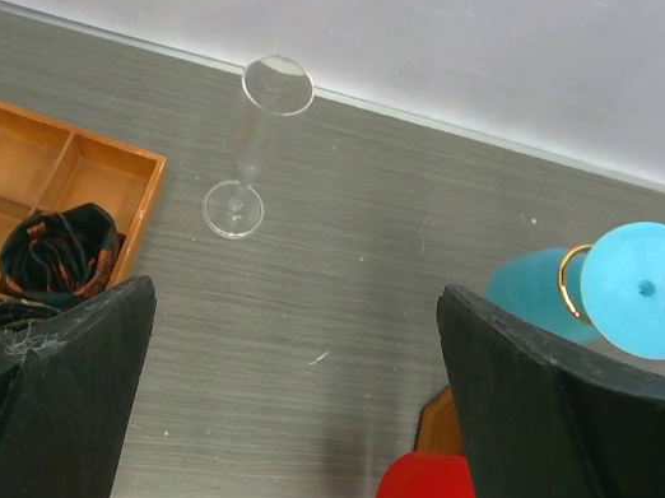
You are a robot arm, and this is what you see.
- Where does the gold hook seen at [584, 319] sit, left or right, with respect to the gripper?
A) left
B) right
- B)
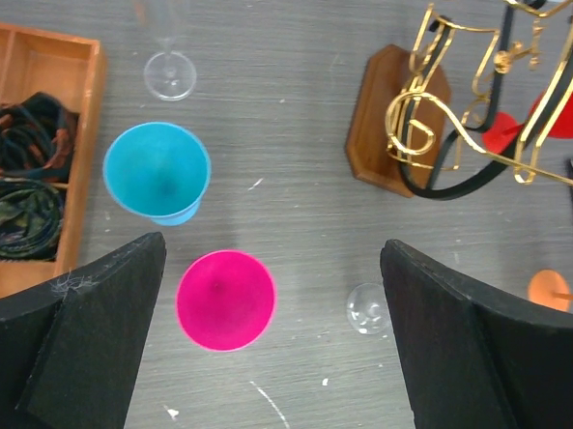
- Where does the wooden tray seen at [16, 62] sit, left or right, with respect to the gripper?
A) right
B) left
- B)
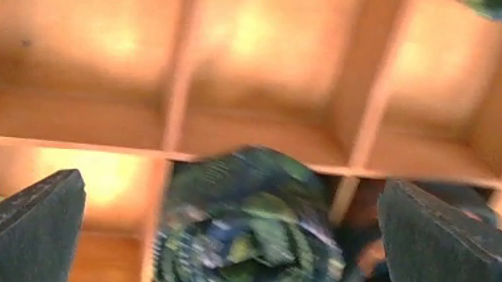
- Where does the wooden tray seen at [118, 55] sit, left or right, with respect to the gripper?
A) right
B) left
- B)
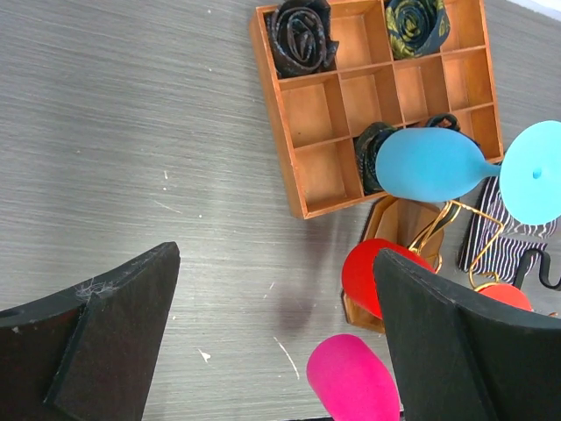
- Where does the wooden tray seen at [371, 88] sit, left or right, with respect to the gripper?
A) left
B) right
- B)
